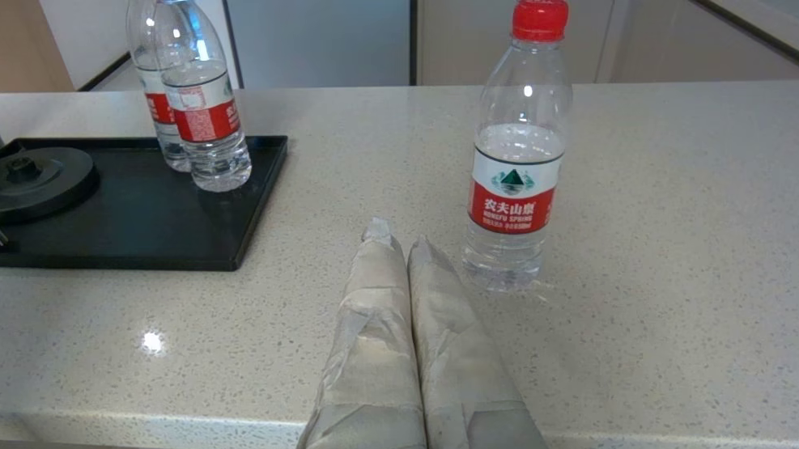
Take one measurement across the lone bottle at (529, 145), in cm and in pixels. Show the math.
Real size: about 5.7 cm
Edges: (474, 138), (564, 151)
Size in pixels = sqrt((564 - 474)^2 + (151 - 138)^2) = 91 px
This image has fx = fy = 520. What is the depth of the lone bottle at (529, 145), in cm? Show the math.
Distance from the camera = focal length * real size / size in pixels = 520 * 5.7 / 91 = 32.6 cm
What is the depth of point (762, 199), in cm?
47.7
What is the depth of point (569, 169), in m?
0.538
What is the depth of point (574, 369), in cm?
33.6
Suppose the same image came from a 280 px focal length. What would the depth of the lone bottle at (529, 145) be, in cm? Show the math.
Distance from the camera = focal length * real size / size in pixels = 280 * 5.7 / 91 = 17.5 cm
